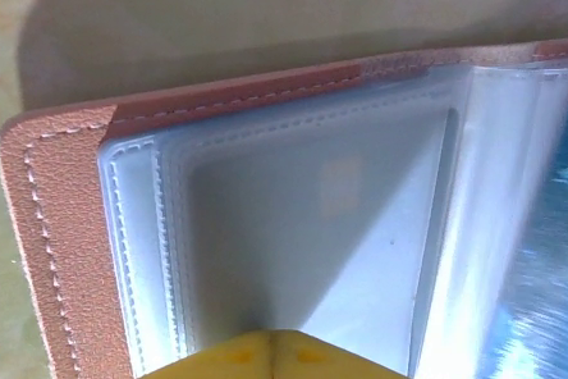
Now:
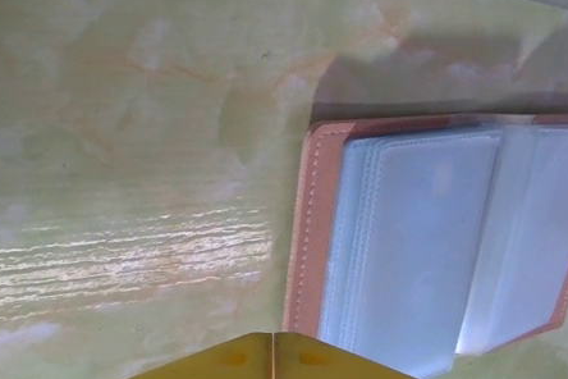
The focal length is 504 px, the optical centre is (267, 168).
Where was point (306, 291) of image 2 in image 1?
out of view
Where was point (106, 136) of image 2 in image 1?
out of view
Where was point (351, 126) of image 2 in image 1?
[106, 113]
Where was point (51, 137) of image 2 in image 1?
out of view
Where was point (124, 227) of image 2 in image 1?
out of view
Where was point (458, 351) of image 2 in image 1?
out of view
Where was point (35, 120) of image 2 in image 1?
out of view
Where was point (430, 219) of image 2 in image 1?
[327, 258]
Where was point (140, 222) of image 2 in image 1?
out of view
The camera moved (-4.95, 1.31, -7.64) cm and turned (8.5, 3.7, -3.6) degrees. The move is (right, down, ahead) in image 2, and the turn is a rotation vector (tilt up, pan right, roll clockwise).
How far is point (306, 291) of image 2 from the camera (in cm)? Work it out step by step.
Same point in image 1: out of view, so can't triangulate
Estimated depth ≈ 15.5 cm
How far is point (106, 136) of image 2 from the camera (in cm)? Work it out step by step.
Same point in image 1: out of view, so can't triangulate
Estimated depth ≈ 11.6 cm
